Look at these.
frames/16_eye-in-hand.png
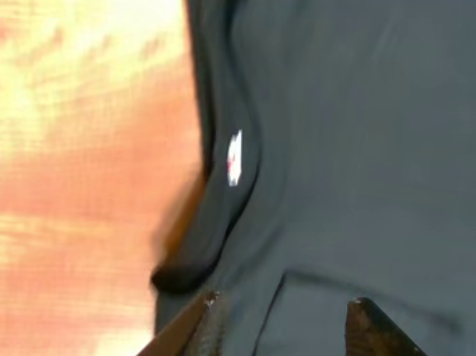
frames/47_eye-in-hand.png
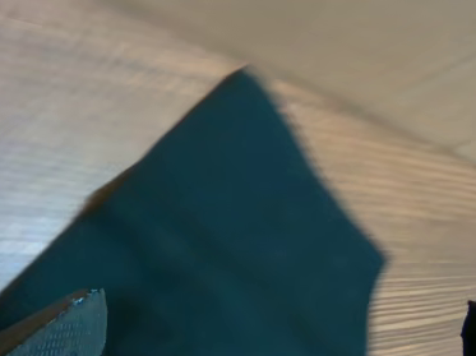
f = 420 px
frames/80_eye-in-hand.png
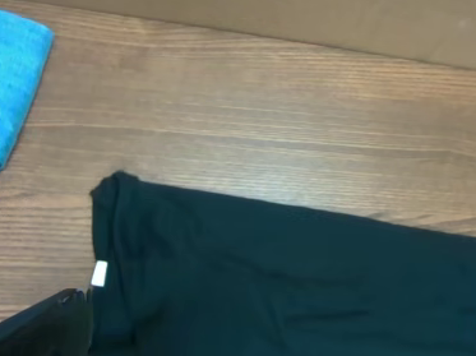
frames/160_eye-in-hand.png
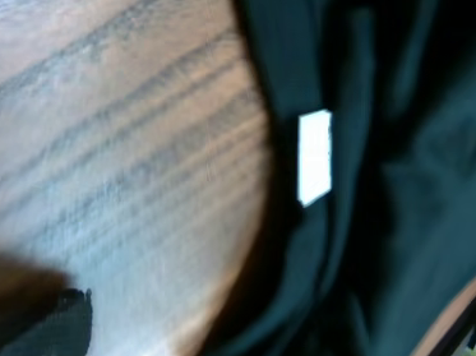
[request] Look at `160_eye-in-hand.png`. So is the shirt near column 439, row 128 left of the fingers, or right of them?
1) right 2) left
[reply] 1
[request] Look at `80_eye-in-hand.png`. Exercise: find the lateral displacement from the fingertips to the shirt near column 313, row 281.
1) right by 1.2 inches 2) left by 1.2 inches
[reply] 1
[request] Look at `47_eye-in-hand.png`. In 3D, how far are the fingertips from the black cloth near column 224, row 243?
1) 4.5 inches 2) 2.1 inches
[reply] 1
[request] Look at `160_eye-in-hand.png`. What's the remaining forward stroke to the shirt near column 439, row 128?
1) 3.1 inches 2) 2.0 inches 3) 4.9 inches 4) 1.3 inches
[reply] 2
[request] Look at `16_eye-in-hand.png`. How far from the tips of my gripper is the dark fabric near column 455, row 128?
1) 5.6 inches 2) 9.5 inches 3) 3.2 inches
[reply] 2
